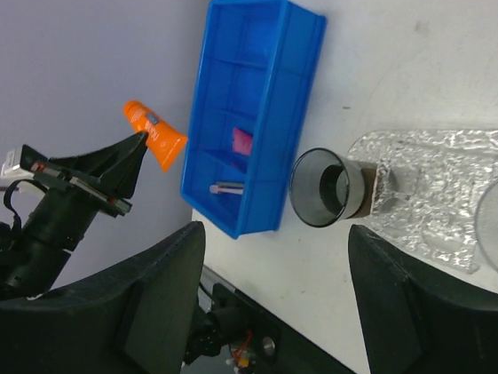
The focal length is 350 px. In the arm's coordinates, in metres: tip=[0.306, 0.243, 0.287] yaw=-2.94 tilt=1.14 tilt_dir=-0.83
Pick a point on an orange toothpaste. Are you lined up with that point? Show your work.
Orange toothpaste: pixel (166, 142)
Going straight down, the gripper lands at: (496, 210)
Error right in the picture ≈ -0.251 m
Error up in the picture ≈ 0.071 m
Picture right, in the arm's axes = (cos(yaw), sin(yaw)) = (cos(-2.94), sin(-2.94)) = (-0.980, -0.200)
Picture up, in the arm's axes = (-sin(yaw), cos(yaw)) = (0.200, -0.980)
Move = error right × picture right + error up × picture up = -0.251 × (-0.980, -0.200) + 0.071 × (0.200, -0.980) = (0.260, -0.019) m
Goal = tip + move = (0.306, 0.243) + (0.260, -0.019) = (0.566, 0.224) m
Distance to move = √(0.260² + (-0.019)²) = 0.261 m
Lined up (within 0.02 m)? 0.261 ≥ 0.02, so no
